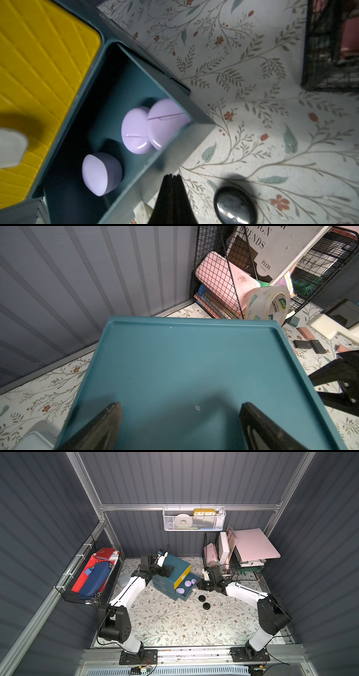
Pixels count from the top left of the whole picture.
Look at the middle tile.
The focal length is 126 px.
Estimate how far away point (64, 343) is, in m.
0.360
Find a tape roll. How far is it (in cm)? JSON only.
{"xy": [270, 303], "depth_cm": 29.1}
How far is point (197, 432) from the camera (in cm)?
9.3
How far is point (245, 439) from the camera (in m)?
0.092
